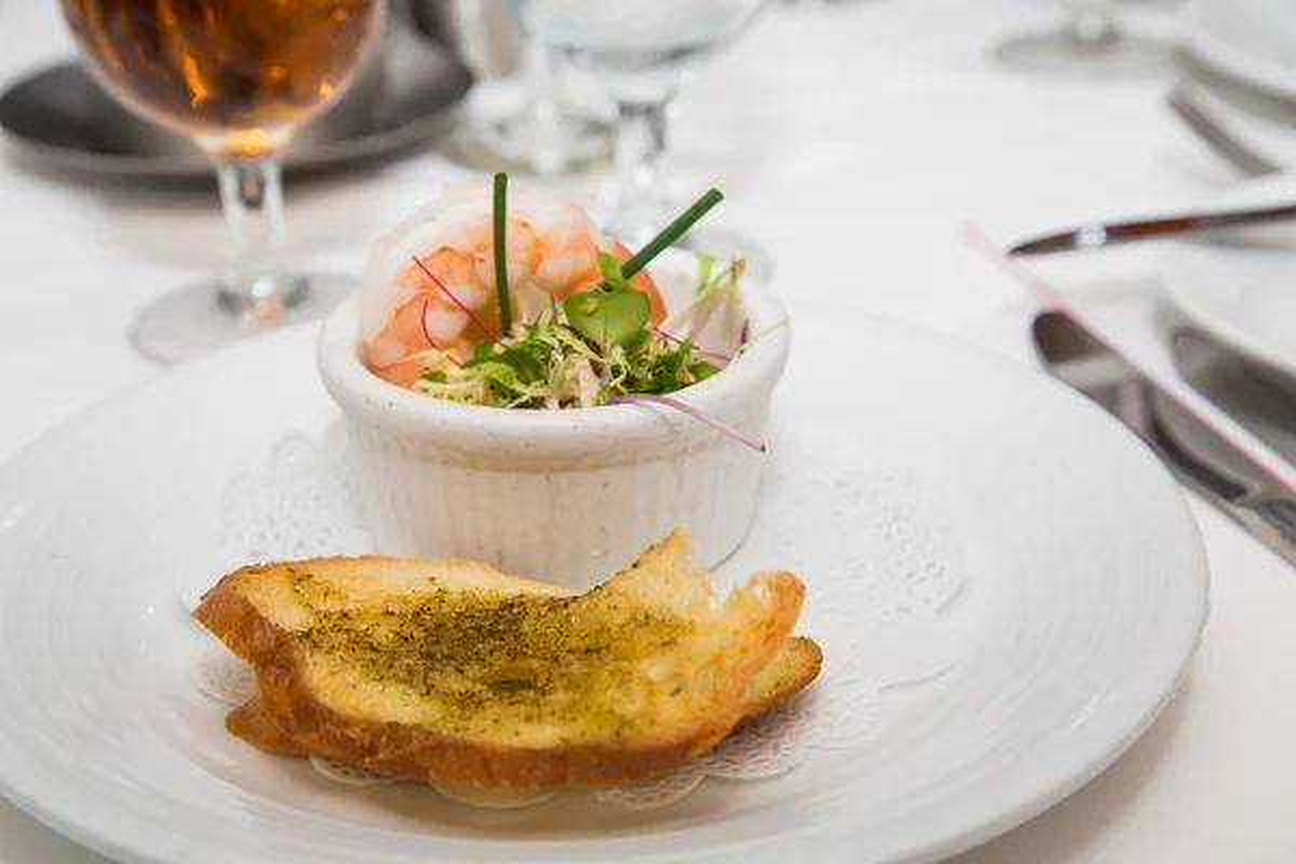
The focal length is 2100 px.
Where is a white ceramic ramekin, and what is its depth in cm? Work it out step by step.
Pixel: (556, 465)
Edges: (357, 465), (759, 465)
Apparent size = 759 - 357 = 402 px
Actual size ~ 7.7 cm
Distance from the camera = focal length * actual size / apparent size = 2100 * 7.7 / 402 = 40.2 cm
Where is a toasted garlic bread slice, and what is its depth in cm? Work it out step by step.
Pixel: (502, 666)
Edges: (195, 614), (813, 666)
Apparent size = sqrt((813 - 195)**2 + (666 - 614)**2) = 620 px
Actual size ~ 10.2 cm
Distance from the camera = focal length * actual size / apparent size = 2100 * 10.2 / 620 = 34.5 cm
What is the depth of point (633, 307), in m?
0.417
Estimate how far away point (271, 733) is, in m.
0.348
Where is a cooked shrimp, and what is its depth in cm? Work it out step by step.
Pixel: (471, 275)
Edges: (361, 316), (610, 238)
Apparent size = sqrt((610 - 361)**2 + (316 - 238)**2) = 261 px
Actual size ~ 5.3 cm
Distance from the camera = focal length * actual size / apparent size = 2100 * 5.3 / 261 = 42.6 cm
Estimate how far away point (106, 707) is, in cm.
35.7
